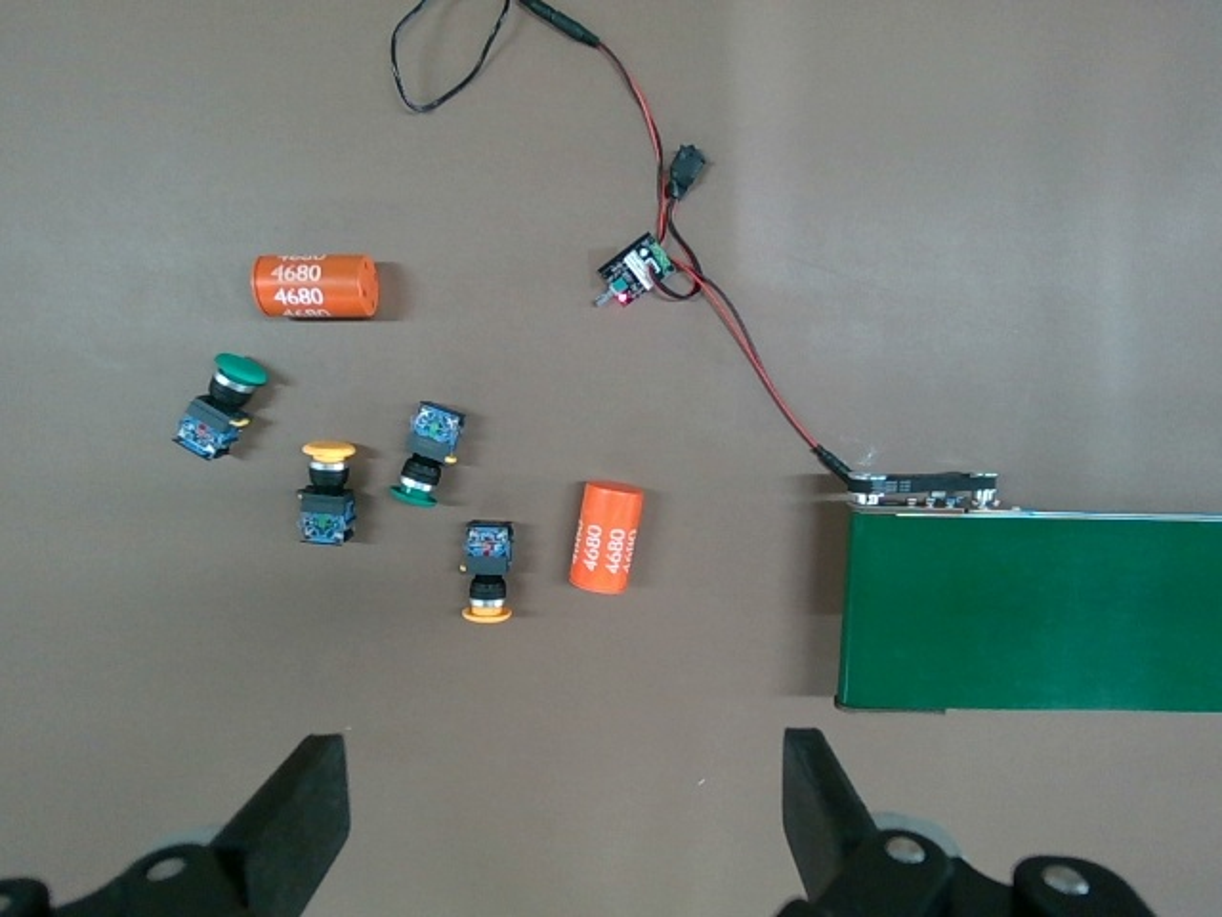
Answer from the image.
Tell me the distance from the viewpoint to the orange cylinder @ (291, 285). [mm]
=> 536
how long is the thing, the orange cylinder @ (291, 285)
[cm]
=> 8.8
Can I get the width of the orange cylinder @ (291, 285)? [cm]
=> 4.4
